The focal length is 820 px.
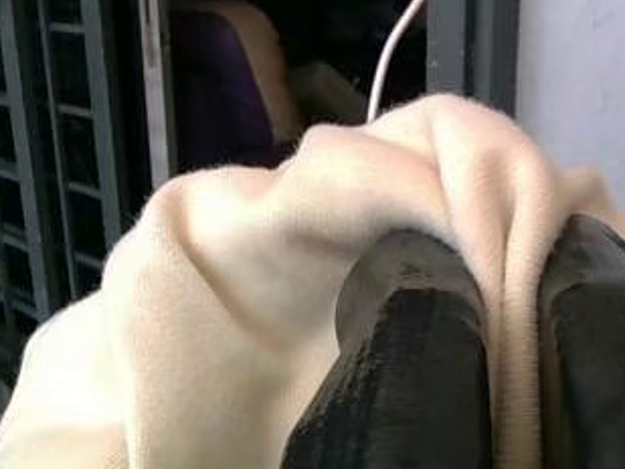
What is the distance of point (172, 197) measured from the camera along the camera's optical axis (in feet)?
0.383

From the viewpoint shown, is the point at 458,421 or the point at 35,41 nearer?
the point at 458,421

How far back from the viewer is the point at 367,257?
0.089 meters

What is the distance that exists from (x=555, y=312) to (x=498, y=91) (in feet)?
2.638

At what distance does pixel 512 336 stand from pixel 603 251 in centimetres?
1.3

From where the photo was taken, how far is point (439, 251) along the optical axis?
3.25 inches

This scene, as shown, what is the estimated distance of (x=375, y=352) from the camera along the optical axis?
0.221 ft

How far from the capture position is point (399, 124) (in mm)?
107

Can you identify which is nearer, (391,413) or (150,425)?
(391,413)

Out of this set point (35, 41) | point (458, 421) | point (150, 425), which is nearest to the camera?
point (458, 421)

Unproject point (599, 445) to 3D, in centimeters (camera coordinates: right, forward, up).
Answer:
(2.1, 6.0, -1.6)

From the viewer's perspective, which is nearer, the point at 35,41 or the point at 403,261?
the point at 403,261

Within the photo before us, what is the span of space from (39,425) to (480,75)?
0.790 metres

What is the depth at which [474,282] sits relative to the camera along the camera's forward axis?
7.8cm

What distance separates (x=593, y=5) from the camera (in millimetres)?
784

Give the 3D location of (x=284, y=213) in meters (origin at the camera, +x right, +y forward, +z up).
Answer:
(-0.003, 0.103, 0.003)

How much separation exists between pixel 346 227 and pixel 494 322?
2.6 cm

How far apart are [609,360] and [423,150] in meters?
0.043

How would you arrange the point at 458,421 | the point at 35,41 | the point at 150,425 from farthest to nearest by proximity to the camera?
the point at 35,41
the point at 150,425
the point at 458,421

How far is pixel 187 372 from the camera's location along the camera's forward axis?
9.8 centimetres

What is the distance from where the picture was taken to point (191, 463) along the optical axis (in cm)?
9.3

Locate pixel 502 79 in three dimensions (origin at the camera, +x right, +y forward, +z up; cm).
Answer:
(20.0, 84.4, 16.2)

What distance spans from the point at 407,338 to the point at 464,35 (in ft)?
2.653
